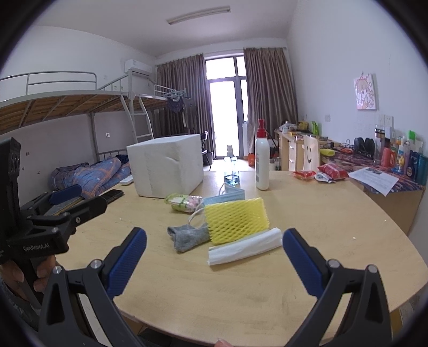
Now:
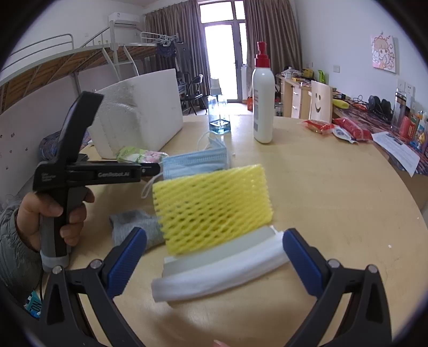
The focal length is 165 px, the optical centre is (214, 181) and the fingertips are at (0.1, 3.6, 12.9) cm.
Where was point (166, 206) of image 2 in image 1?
[213, 216]
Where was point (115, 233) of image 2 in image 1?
[176, 234]
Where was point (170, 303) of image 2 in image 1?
[215, 269]
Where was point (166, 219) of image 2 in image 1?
[212, 223]
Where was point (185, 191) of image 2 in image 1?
[223, 209]
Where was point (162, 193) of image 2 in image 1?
[210, 212]
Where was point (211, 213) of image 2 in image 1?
[236, 221]
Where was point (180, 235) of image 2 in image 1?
[220, 232]
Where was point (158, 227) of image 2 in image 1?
[205, 231]
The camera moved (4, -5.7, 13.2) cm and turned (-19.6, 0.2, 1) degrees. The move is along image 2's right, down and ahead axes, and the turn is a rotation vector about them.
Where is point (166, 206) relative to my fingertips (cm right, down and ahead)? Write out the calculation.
In image 1: (213, 216)
Lens distortion: small
With the camera's turn undone = (213, 216) rotated by (19.6, -0.2, -1) degrees = (213, 159)
Disparity in x = 213 - 166 = 47 px
Pixels from centre = 213 - 214 = -1 px
Depth = (focal length · move right - pixels from centre · move ahead) / disparity = (165 · 4 - (-1) · 13.2) / 47 = (660 - (-13.2)) / 47 = 673.2 / 47 = 14.3 cm
Right of the camera = (x - centre x) · depth / focal length = (166 - 214) · 14.3 / 165 = -4.2 cm
Down from the camera = (y - centre y) · depth / focal length = (206 - 181) · 14.3 / 165 = 2.2 cm
From the fingertips = (right, down, depth) - fingertips = (-4.2, 2.2, 14.3) - (0.1, 3.6, 12.9) = (-4.3, -1.4, 1.4) cm
Is that point where the fingertips would close? no
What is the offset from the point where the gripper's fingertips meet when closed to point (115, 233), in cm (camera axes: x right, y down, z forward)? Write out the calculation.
In image 1: (176, 234)
Lens distortion: too large to triangulate
Estimated depth ≈ 14.3 cm
Right of the camera ≈ -10.3 cm
Down from the camera ≈ 5.4 cm
From the fingertips = (right, down, depth) - fingertips = (-10.3, 5.4, 14.3) - (0.1, 3.6, 12.9) = (-10.4, 1.8, 1.4) cm
Is that point where the fingertips would close? no
